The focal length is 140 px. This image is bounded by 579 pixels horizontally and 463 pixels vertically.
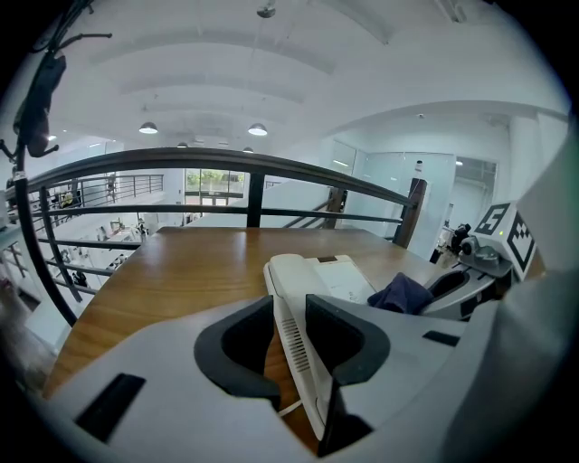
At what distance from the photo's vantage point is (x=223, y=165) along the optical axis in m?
0.450

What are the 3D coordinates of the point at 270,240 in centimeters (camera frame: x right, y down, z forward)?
(-6.9, 3.2, 46.8)

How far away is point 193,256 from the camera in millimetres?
301

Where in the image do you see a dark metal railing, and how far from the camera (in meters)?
(254, 173), 0.513 meters

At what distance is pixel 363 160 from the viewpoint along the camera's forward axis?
4.691 meters

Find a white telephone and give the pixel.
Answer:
(318, 279)

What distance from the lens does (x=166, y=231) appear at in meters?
0.388

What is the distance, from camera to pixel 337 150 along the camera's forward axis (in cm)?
429.6

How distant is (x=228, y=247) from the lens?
37.4 cm

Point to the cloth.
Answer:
(404, 294)

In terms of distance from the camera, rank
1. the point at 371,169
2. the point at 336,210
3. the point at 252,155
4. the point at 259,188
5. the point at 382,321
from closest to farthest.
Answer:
the point at 382,321, the point at 252,155, the point at 259,188, the point at 336,210, the point at 371,169

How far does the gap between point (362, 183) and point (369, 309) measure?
805mm

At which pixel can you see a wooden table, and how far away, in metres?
[182, 272], 0.241 metres

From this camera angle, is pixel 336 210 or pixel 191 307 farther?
pixel 336 210

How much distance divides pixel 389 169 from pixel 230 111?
6.098 meters

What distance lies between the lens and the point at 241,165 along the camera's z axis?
0.468 m

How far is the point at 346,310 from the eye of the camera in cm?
7.6

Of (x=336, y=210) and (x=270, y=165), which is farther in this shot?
(x=336, y=210)

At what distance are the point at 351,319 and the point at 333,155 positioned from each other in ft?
17.257

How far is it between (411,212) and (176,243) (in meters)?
1.863

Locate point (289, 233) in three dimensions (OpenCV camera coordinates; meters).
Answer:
(-0.008, 0.012, 0.550)
